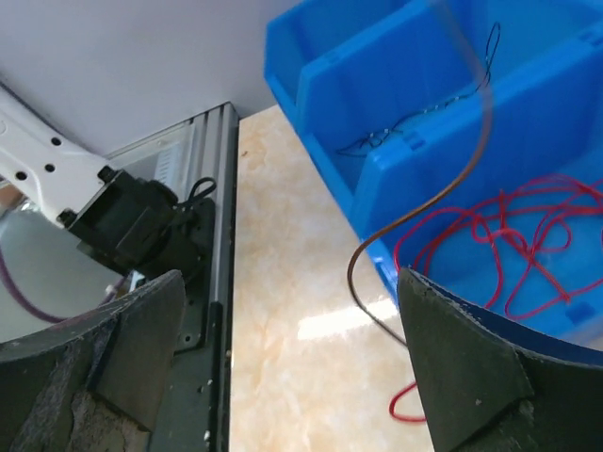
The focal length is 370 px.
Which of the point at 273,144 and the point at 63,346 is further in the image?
the point at 273,144

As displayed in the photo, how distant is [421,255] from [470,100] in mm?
133

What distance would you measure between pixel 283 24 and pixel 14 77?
41.4 centimetres

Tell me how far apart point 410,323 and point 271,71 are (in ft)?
1.446

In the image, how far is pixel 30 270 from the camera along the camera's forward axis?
0.562 meters

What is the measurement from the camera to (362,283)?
0.339m

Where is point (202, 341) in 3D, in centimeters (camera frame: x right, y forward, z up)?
(-9.8, 36.5, -11.1)

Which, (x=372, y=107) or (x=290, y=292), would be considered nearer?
(x=290, y=292)

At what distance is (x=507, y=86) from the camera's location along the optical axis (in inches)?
9.81

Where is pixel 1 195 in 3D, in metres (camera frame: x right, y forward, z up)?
(-0.536, 0.652, 0.060)

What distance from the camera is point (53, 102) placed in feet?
1.897

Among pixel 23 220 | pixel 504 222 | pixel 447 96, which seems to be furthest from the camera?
pixel 23 220

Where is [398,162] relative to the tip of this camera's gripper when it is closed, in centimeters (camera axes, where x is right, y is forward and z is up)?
(7.0, 10.4, 6.6)

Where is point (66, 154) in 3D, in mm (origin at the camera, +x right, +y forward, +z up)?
(-189, 294, 60)

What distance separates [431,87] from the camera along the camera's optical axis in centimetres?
40.4

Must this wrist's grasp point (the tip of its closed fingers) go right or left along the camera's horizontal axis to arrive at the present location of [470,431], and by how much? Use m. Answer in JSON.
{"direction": "right", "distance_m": 0.044}

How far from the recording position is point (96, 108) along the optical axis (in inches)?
23.49

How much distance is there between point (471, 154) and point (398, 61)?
0.154 meters

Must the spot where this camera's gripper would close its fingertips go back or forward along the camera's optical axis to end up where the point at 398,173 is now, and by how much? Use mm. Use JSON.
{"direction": "forward", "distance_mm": 110}

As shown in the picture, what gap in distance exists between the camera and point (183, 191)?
0.517 m

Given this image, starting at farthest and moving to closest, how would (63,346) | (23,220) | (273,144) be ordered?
1. (23,220)
2. (273,144)
3. (63,346)

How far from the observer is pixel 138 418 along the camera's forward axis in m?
0.103

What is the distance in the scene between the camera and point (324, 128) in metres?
0.396

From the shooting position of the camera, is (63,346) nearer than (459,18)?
Yes

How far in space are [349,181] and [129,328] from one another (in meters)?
0.334

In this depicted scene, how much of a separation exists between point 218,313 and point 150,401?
276 mm

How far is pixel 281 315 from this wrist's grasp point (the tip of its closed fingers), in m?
0.215
